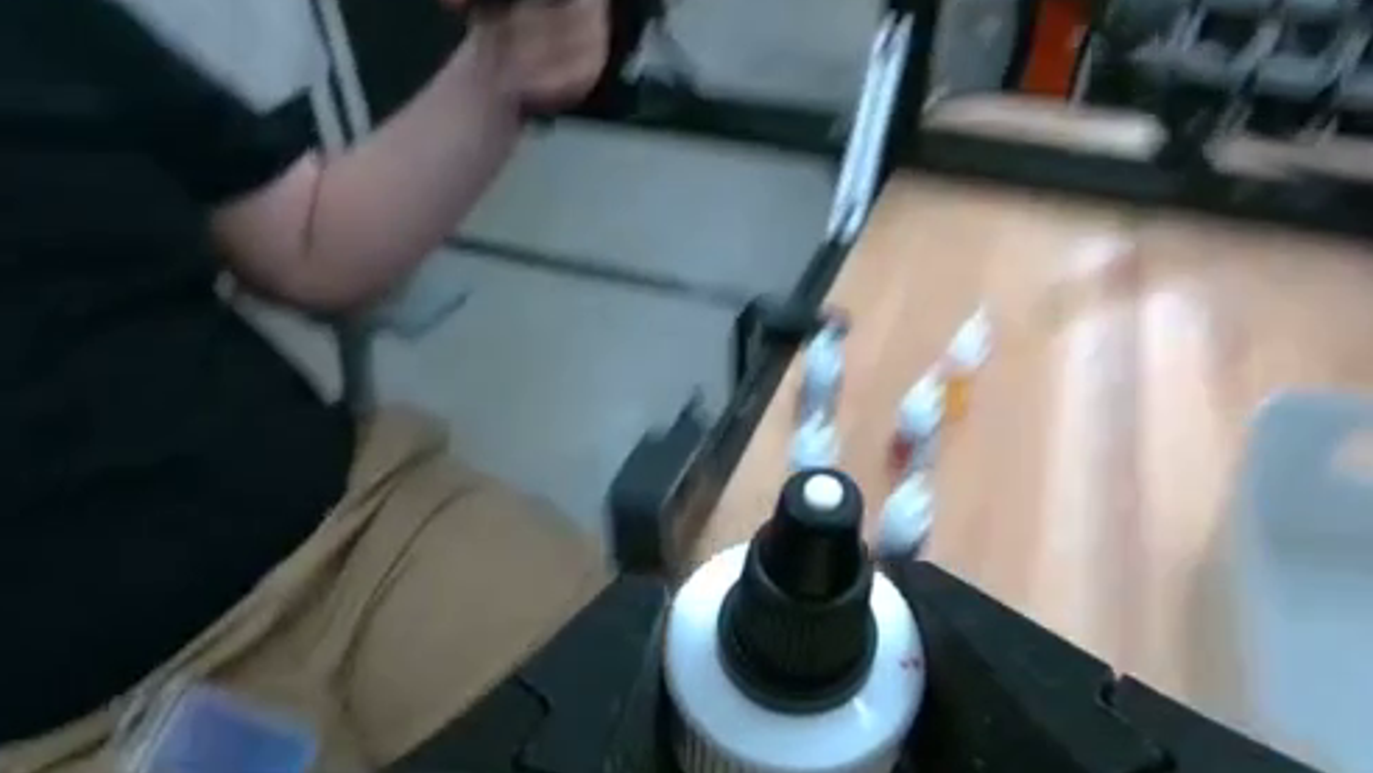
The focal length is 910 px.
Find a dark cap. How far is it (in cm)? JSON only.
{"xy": [802, 646], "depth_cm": 8.3}
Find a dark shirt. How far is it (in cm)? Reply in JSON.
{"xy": [51, 302], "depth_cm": 51.1}
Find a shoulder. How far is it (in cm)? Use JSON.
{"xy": [696, 687], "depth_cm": 8.9}
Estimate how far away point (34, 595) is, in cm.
49.6
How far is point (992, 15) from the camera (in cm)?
243.1
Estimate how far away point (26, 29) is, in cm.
52.6
